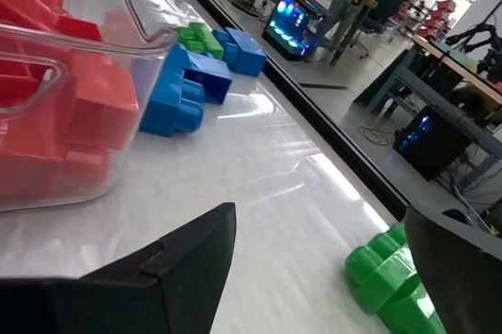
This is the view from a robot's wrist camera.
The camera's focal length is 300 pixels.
Question: would 20 mm of forward travel leave the gripper short of the red blocks at pixel [53, 122]
Answer: Yes

Question: is it lined up with the green block at pixel [388, 270] within 50 mm or not
Answer: No

Question: Could you work out how far sideways the hand needs to shift to line up with the red blocks at pixel [53, 122]?
Answer: Left by 119 mm

Question: How deep is the green block at pixel [388, 270] relative to the fingertips, in the gripper's pointing direction?
Answer: 78 mm

Question: gripper cam: up or down to line up with the red blocks at pixel [53, 122]?
Answer: Up

